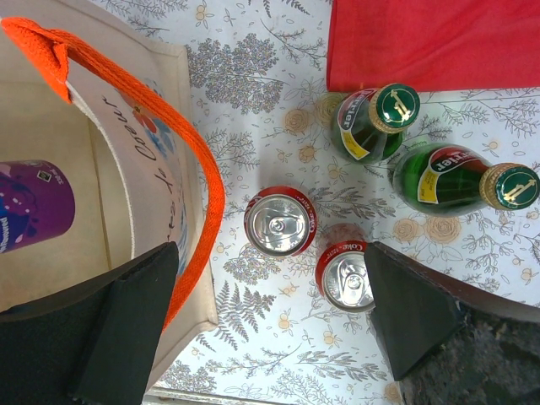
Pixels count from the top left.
Q: Guess how far the Perrier bottle at (445, 180) is from the lens. Reply in plain English.
A: Looking through the camera, the Perrier bottle at (445, 180) is about 0.25 m away.
Q: Grasp planning: width of the Coke can at (280, 217)? Reply in plain English.
A: For the Coke can at (280, 217), the width is 0.06 m.
Q: Which one is closer up, the bag at (130, 170) or the purple can at (36, 194)? Reply in plain English.
A: Comparing the bag at (130, 170) and the purple can at (36, 194), the smaller distance from the camera belongs to the bag.
